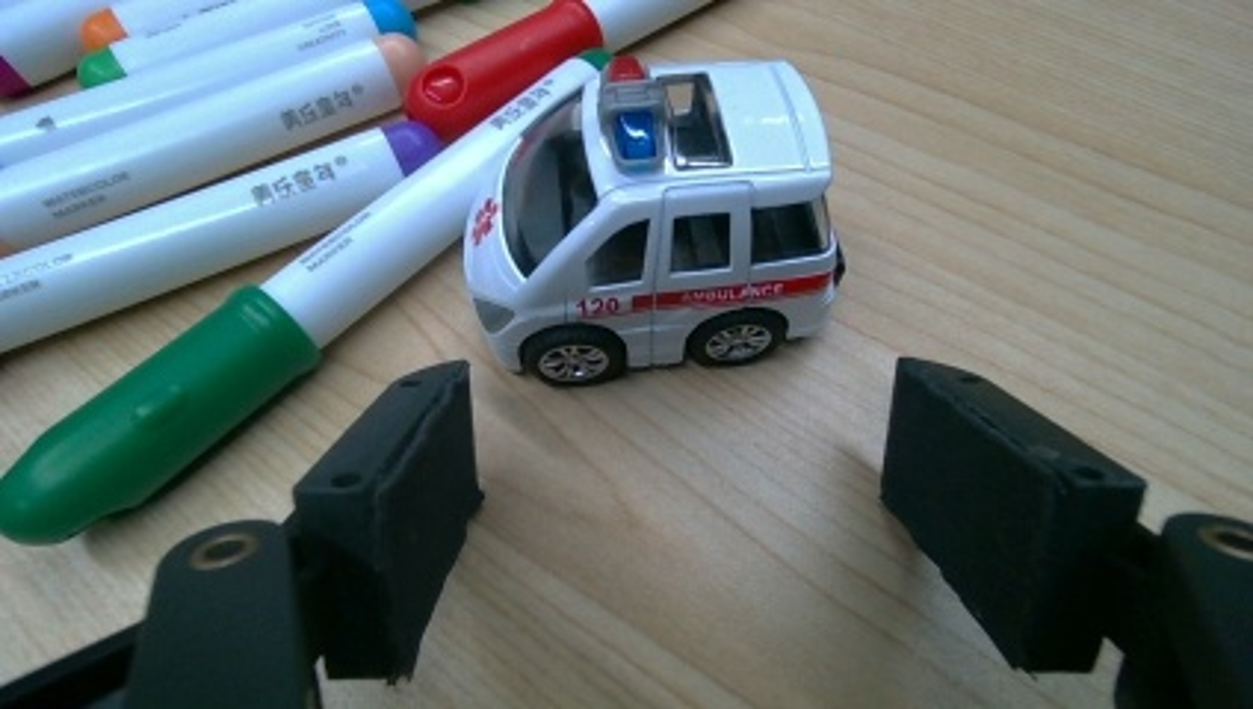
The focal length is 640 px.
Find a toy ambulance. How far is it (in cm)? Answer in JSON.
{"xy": [654, 258], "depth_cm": 9.4}
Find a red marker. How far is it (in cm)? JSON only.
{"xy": [468, 84], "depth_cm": 13.5}
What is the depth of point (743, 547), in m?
0.100
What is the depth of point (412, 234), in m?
0.118
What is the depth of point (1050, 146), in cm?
14.5
